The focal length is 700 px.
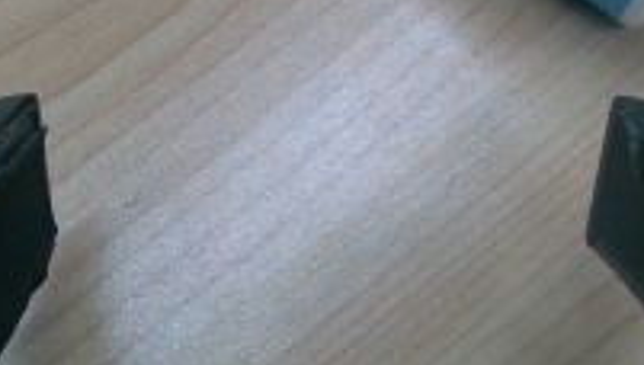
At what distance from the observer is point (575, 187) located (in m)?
0.128

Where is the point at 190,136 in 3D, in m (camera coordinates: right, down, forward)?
(-0.024, -0.008, 0.123)

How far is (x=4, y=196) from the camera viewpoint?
0.082 m

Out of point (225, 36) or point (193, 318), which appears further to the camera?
point (225, 36)

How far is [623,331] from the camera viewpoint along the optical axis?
118mm

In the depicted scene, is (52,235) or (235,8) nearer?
(52,235)

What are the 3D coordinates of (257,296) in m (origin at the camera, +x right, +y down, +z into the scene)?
(-0.011, 0.018, 0.114)

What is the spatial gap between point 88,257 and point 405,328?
0.173ft

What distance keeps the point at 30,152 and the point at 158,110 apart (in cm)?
3.8

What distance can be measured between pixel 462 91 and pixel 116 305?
74mm

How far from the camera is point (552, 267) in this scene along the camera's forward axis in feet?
0.398

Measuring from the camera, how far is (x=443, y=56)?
136mm

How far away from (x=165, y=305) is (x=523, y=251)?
0.061 meters

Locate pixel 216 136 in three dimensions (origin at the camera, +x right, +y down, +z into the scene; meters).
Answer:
(-0.019, -0.008, 0.124)

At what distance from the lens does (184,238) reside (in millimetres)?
116

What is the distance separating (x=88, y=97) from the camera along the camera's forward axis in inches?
4.87

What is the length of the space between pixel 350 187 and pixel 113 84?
47 mm

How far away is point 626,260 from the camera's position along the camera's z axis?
0.095 m

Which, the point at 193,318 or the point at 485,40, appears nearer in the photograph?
the point at 193,318

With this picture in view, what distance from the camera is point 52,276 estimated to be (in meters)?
0.111
